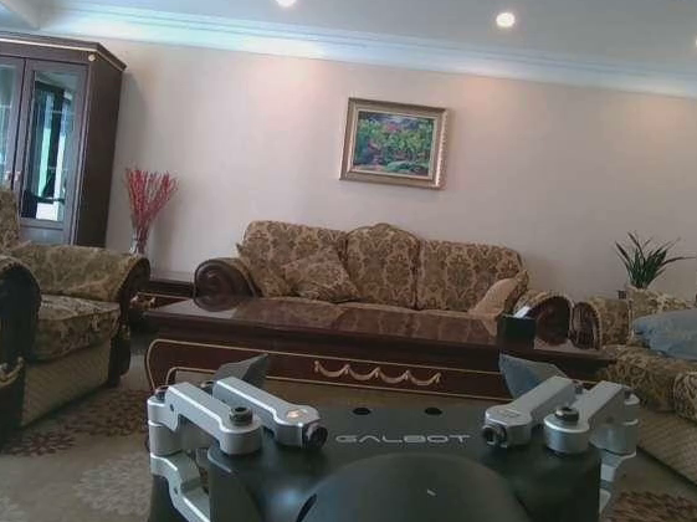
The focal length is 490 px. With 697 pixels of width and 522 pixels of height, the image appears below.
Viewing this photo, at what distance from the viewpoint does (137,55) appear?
3853mm

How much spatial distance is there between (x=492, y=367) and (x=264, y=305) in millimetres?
1081

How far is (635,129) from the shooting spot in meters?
3.796

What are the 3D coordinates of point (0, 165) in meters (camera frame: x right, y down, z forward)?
(-2.515, -0.689, 3.552)

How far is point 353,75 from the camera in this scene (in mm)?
3827

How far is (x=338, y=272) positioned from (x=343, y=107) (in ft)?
4.501

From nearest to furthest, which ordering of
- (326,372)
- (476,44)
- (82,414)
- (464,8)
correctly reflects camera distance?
(326,372) → (82,414) → (464,8) → (476,44)

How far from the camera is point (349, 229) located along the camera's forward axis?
12.604 ft

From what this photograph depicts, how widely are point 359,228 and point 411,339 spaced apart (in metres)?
2.023

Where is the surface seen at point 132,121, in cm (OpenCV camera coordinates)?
(-170.6, -110.6, 385.8)

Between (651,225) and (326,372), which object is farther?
(651,225)

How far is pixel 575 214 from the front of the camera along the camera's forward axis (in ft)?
12.474

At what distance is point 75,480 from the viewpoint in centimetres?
153.2

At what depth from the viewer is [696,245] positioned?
3783mm

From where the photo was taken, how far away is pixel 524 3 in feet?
10.217

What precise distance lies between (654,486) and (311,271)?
2208 millimetres

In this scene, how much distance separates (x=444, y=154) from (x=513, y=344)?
2.342 m

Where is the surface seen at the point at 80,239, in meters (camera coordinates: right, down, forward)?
(-1.918, -0.156, 3.515)

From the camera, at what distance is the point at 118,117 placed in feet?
12.659

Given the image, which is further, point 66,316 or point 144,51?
point 144,51

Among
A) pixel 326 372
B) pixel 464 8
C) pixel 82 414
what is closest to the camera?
pixel 326 372

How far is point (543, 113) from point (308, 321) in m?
2.927

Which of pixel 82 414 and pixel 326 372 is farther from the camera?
pixel 82 414
